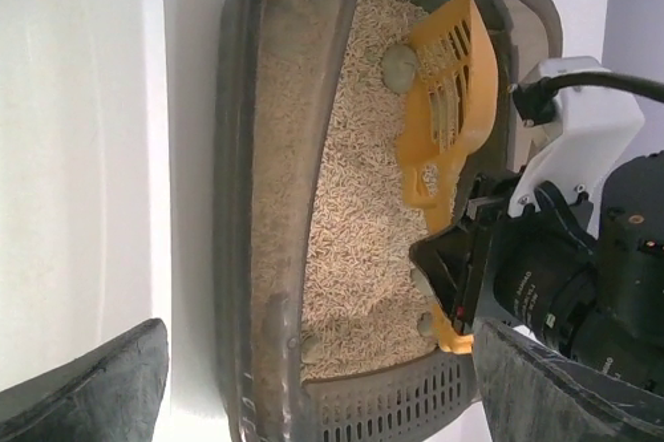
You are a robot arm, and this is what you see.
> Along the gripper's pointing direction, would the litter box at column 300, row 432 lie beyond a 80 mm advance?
No.
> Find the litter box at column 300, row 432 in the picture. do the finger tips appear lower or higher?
Higher.
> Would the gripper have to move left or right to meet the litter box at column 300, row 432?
Left.
